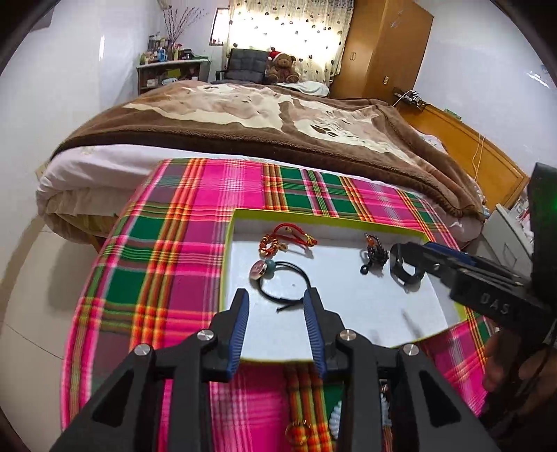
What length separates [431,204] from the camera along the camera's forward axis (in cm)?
56.0

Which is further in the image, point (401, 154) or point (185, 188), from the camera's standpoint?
point (401, 154)

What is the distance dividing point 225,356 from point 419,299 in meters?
0.252

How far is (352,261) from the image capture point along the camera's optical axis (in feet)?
0.785

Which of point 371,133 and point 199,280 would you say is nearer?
point 199,280

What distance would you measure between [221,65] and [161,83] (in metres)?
0.705

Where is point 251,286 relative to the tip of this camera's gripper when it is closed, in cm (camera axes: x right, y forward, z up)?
(-2.2, 6.5, -0.9)

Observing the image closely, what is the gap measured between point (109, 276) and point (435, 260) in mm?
283

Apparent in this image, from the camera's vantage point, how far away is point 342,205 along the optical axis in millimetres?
320

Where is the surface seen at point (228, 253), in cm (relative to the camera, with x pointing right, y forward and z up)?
(-4.2, 19.1, -1.3)

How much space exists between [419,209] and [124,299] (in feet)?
1.663

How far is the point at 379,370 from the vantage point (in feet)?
0.209

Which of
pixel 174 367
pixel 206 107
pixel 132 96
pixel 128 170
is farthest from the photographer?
pixel 132 96

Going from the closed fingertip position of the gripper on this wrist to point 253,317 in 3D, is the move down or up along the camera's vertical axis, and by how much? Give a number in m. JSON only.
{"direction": "down", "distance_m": 0.033}

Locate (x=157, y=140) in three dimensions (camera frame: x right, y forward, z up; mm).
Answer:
(-281, 417, 237)

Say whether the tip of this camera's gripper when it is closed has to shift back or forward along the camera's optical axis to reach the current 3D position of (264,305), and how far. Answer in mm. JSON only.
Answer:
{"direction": "forward", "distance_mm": 54}

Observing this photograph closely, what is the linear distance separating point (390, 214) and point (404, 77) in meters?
2.066

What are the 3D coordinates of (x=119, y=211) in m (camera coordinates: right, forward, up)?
(-0.381, 0.423, 0.068)

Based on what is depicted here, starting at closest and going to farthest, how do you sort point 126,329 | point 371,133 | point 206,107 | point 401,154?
point 126,329 → point 206,107 → point 401,154 → point 371,133

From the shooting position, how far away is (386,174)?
510 mm

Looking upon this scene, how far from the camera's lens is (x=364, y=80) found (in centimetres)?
141.8

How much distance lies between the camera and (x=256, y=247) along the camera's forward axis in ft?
0.749

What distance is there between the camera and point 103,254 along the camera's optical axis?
0.177 m

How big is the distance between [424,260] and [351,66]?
7.835 feet

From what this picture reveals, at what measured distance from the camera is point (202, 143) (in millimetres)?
438

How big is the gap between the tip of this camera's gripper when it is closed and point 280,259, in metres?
0.095
